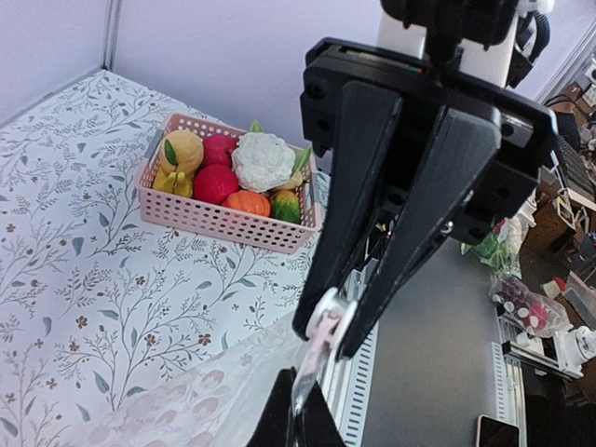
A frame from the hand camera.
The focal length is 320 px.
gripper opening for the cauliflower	0.103 metres.
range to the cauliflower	0.504 metres.
